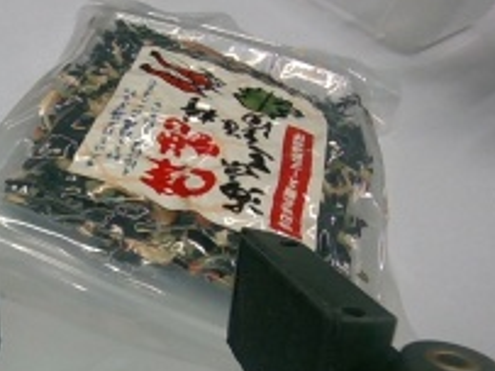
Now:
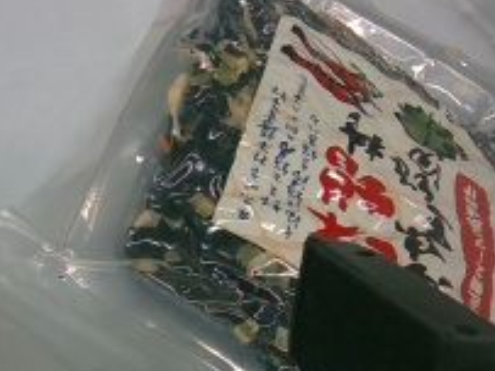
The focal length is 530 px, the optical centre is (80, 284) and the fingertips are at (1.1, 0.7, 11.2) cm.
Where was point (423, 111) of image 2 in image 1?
[262, 90]
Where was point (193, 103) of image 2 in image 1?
[61, 107]
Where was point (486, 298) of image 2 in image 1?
[299, 202]
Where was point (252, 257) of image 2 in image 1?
[95, 187]
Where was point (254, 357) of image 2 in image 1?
[95, 241]
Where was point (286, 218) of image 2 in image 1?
[124, 163]
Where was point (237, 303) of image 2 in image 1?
[82, 214]
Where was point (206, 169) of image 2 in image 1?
[66, 143]
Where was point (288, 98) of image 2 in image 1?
[138, 95]
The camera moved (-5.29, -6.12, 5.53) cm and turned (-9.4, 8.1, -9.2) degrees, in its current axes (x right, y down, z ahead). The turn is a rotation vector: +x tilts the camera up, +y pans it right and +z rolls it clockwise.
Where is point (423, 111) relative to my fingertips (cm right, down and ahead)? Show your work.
In image 1: (262, 90)
Lens distortion: small
Corrected for the turn = (262, 90) rotated by (9.4, -8.1, 9.2) degrees = (228, 23)
Shift in x = 228 - 423 = -195 px
Pixels from centre = 228 - 80 = 148 px
Depth = (focal length × move right - pixels from centre × move ahead) / shift = (530 × (-5.29) - 148 × 5.53) / (-195) = (-2803.7 - 818.44) / (-195) = -3622.14 / (-195) = 18.6 cm
Right of the camera ≈ 12.2 cm
Down from the camera ≈ -6.2 cm
Offset = (right, down, depth) - fingertips = (12.2, -6.2, 18.6) - (1.1, 0.7, 11.2) = (11.1, -6.9, 7.4) cm
Would closing now pinch that exact spot? no
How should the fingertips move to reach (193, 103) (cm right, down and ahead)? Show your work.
In image 1: (61, 107)
Lens distortion: small
Corrected for the turn = (61, 107) rotated by (9.4, -8.1, 9.2) degrees = (20, -6)
Shift in x = 20 - 193 = -173 px
Pixels from centre = 20 - 80 = -60 px
Depth = (focal length × move right - pixels from centre × move ahead) / shift = (530 × (-5.29) - (-60) × 5.53) / (-173) = (-2803.7 - (-331.8)) / (-173) = -2471.9 / (-173) = 14.3 cm
Right of the camera = (x - centre x) × depth / focal length = (193 - 80) × 14.3 / 530 = 3.0 cm
Down from the camera = (y - centre y) × depth / focal length = (103 - 284) × 14.3 / 530 = -4.9 cm
Offset = (right, down, depth) - fingertips = (3.0, -4.9, 14.3) - (1.1, 0.7, 11.2) = (1.9, -5.6, 3.1) cm
Would closing now pinch that exact spot? no
